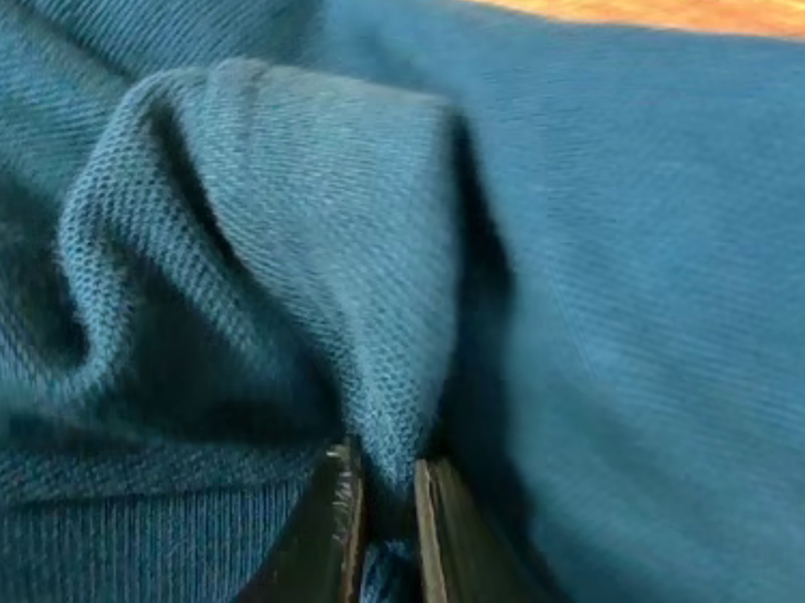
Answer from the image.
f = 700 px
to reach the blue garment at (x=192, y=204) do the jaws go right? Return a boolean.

False

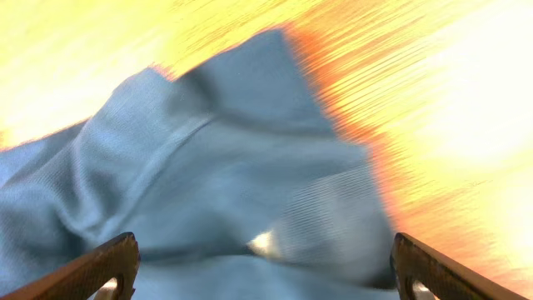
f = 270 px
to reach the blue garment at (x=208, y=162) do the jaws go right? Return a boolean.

False

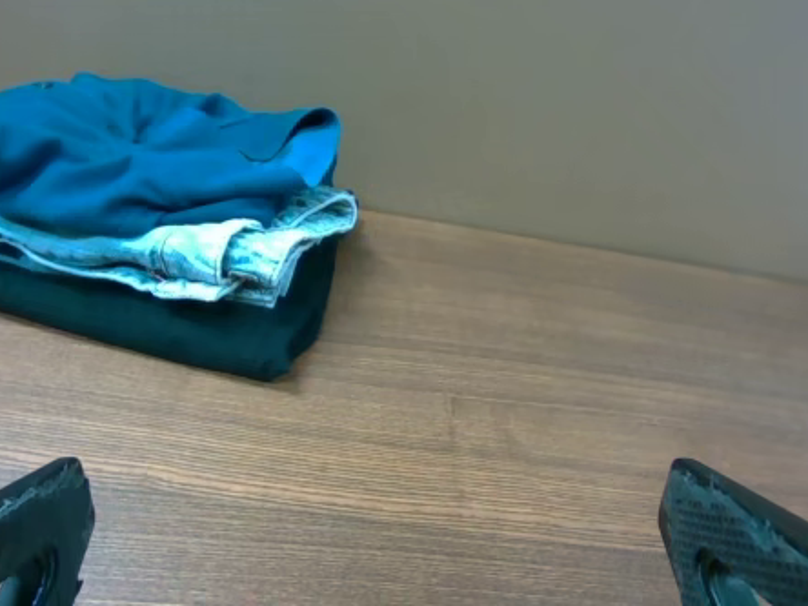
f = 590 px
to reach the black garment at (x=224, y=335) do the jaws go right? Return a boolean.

False

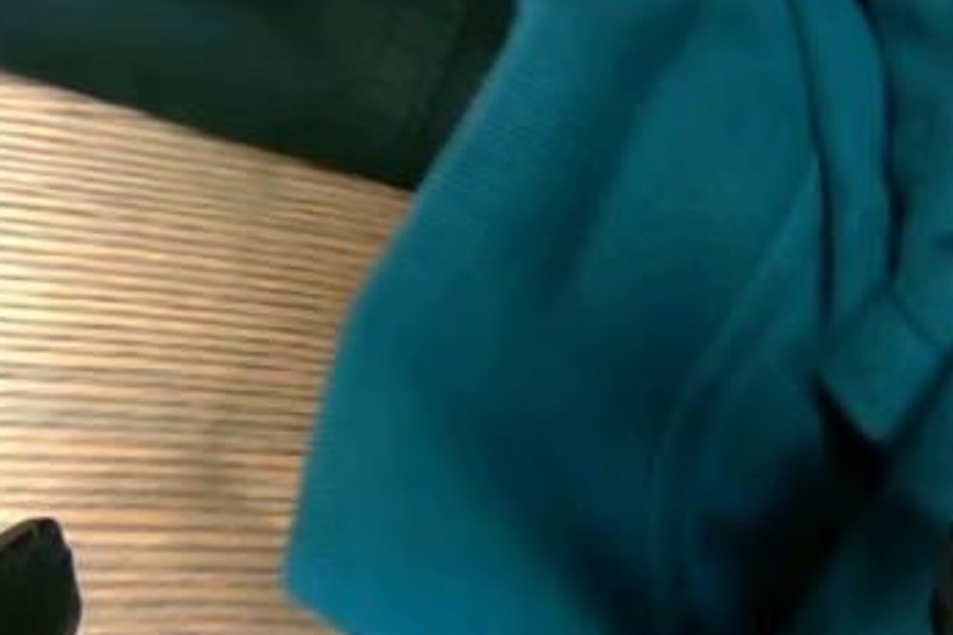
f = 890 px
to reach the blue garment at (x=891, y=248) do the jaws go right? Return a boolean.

True

